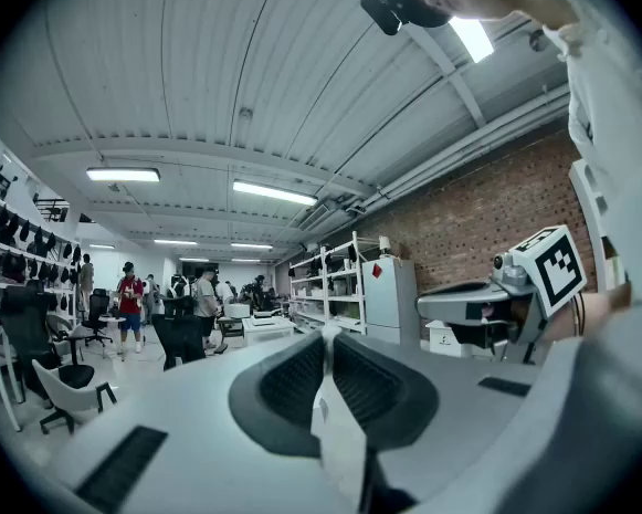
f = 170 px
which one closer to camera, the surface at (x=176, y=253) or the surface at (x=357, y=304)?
surface at (x=357, y=304)
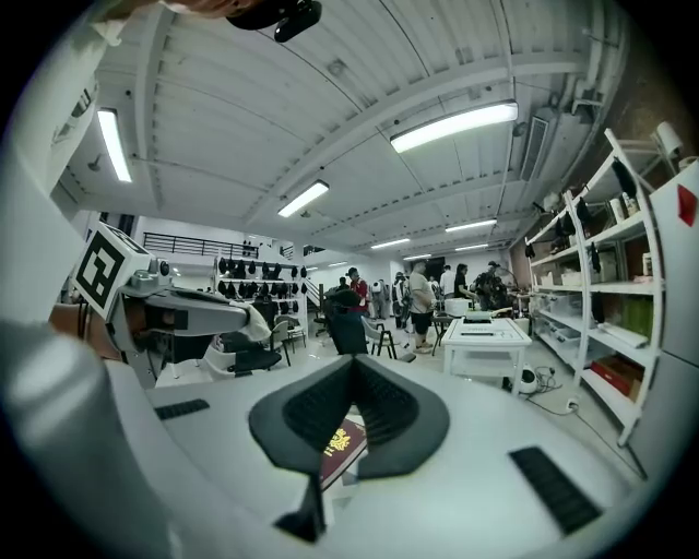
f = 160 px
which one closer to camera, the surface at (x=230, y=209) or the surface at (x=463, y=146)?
surface at (x=463, y=146)
